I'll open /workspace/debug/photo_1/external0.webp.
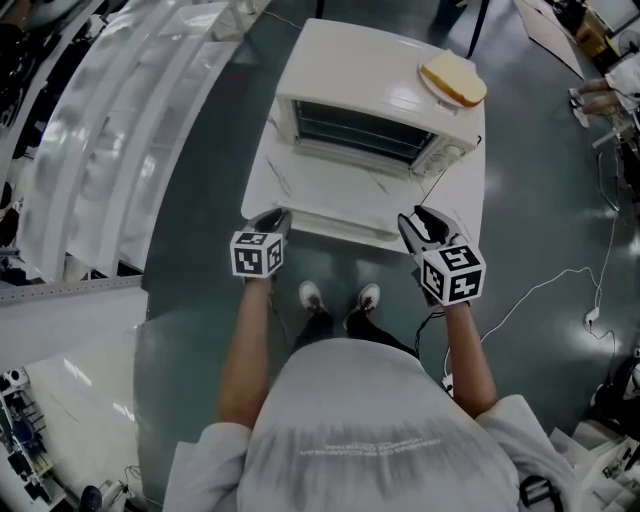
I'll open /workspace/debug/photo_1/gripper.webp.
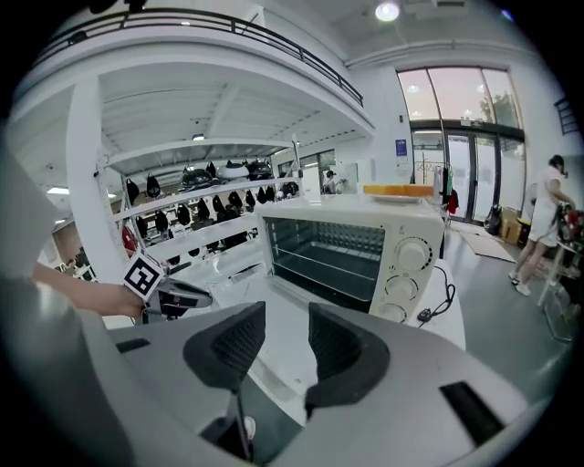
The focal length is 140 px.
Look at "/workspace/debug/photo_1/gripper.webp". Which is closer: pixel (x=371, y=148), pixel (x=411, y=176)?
Between pixel (x=411, y=176) and pixel (x=371, y=148), the nearer to the camera turns out to be pixel (x=411, y=176).
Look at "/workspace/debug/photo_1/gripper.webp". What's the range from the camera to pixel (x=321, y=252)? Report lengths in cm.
Relative to the camera, pixel (x=321, y=252) sits at a depth of 51.8 cm.
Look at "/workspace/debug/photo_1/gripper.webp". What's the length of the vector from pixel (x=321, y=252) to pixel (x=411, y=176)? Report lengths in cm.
Pixel (x=321, y=252) and pixel (x=411, y=176) sit about 422.5 cm from each other.
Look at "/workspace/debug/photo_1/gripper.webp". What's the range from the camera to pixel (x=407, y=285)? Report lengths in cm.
Measured from the camera, pixel (x=407, y=285) is 16.2 cm away.
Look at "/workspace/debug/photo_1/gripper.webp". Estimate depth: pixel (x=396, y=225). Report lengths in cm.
The picture puts pixel (x=396, y=225) at a depth of 16.2 cm.
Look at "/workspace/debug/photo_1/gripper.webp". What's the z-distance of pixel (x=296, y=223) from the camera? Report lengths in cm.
Pixel (x=296, y=223) has a depth from the camera of 49.8 cm.
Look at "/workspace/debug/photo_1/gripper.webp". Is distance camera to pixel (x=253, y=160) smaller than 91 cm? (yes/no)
No
